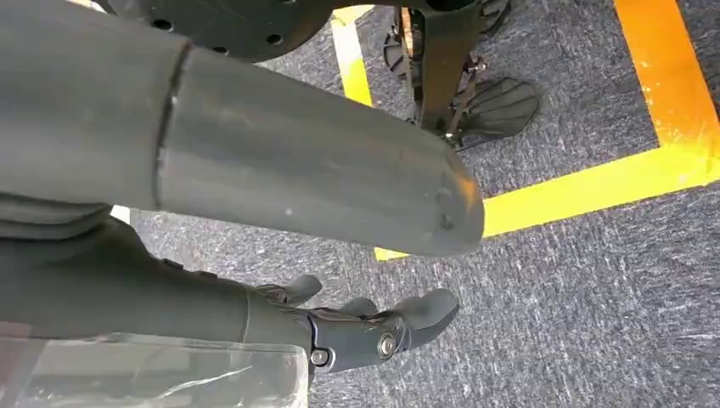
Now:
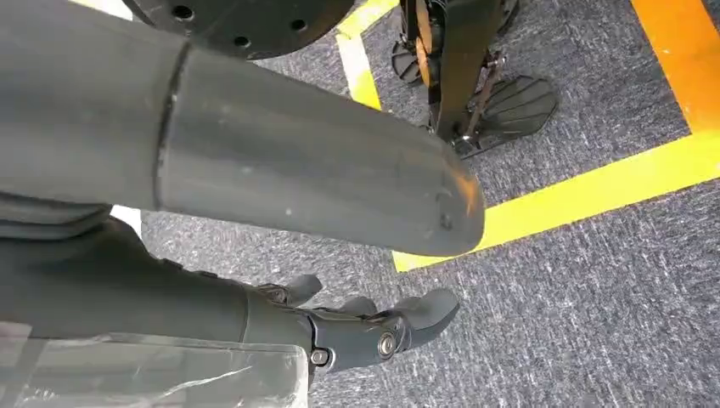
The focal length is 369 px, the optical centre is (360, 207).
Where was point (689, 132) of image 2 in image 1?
[657, 144]
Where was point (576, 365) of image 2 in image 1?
[536, 357]
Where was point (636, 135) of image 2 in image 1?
[609, 144]
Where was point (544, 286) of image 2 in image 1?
[513, 282]
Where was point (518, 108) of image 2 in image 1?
[501, 109]
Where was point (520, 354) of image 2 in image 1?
[486, 345]
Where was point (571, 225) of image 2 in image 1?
[543, 226]
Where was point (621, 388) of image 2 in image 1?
[574, 380]
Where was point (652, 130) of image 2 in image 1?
[624, 140]
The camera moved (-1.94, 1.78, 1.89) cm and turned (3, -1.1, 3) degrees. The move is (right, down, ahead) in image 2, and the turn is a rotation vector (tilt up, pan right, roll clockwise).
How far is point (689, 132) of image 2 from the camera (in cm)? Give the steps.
In image 1: (657, 144)
Lens distortion: small
Without the rotation = (657, 144) rotated by (-3, 1.1, -3) degrees = (663, 147)
Disparity in x = 663 - 689 = -26 px
Pixels from centre = 663 - 360 = 303 px
Depth = (focal length · move right - pixels from centre · move ahead) / disparity = (369 · (-1.94) - 303 · 1.89) / (-26) = (-715.86 - 572.67) / (-26) = -1288.53 / (-26) = 49.6 cm
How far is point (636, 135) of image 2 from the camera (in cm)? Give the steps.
In image 1: (609, 144)
Lens distortion: small
Without the rotation = (609, 144) rotated by (-3, 1.1, -3) degrees = (614, 150)
Disparity in x = 614 - 636 = -22 px
Pixels from centre = 614 - 360 = 254 px
Depth = (focal length · move right - pixels from centre · move ahead) / disparity = (369 · (-1.94) - 254 · 1.89) / (-22) = (-715.86 - 480.06) / (-22) = -1195.92 / (-22) = 54.4 cm
